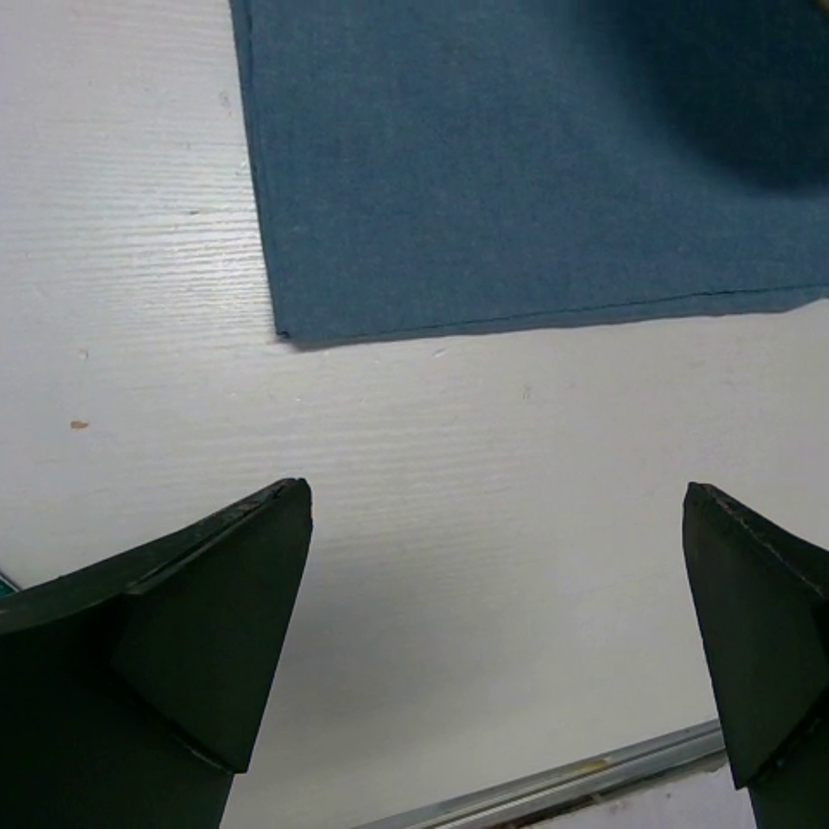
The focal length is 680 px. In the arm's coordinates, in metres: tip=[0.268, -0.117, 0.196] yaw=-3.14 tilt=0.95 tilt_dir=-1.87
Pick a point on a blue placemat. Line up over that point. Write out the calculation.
Blue placemat: at (479, 164)
Where the gripper would land: (361, 458)
Gap right in the image ≈ 0.054 m
Gap up in the image ≈ 0.143 m
Image right, in the arm's axes = (cos(yaw), sin(yaw)) = (cos(-3.14), sin(-3.14)) = (-1.000, -0.002)
Image up, in the arm's axes = (-sin(yaw), cos(yaw)) = (0.002, -1.000)
Move = gap right · image right + gap up · image up = 0.054 · (-1.000, -0.002) + 0.143 · (0.002, -1.000) = (-0.054, -0.143) m
New position = tip + move = (0.268, -0.117) + (-0.054, -0.143) = (0.214, -0.260) m
Distance to move = √((-0.054)² + (-0.143)²) = 0.153 m
Lined up already (within 0.02 m)? 0.153 ≥ 0.02, so no
